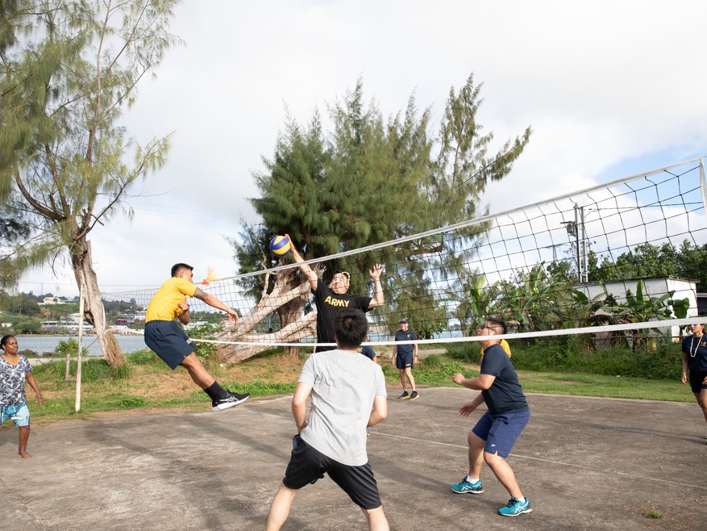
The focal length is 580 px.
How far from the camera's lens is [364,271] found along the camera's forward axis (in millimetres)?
16097

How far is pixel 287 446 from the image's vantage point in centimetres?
679

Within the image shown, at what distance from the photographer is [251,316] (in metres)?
16.4

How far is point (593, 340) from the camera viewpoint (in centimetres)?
1844

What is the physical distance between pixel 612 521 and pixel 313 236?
41.1ft

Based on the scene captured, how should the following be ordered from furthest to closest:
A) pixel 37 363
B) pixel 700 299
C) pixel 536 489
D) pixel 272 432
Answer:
1. pixel 700 299
2. pixel 37 363
3. pixel 272 432
4. pixel 536 489

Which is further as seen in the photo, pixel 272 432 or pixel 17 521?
pixel 272 432

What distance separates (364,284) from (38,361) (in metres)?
8.58

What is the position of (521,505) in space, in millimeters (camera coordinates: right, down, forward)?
(1231, 1755, 4296)

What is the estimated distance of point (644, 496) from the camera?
4718mm

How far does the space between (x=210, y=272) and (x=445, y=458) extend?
3.60m

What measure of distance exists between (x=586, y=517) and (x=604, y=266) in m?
2.88

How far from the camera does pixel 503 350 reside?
4.63 m

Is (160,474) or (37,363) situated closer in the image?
(160,474)

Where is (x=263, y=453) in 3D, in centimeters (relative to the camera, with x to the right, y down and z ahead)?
(-100, 207, 639)

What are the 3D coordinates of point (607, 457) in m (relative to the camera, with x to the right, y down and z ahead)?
(2.63, 1.99, 6.12)

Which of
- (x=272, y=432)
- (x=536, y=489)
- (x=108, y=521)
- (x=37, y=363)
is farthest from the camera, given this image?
(x=37, y=363)

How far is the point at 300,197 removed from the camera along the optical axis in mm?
15961

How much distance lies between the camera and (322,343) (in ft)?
20.2

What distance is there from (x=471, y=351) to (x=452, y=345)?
1729 mm

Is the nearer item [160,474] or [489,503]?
[489,503]

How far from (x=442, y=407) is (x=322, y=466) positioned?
719 cm

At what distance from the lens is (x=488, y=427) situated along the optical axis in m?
4.81
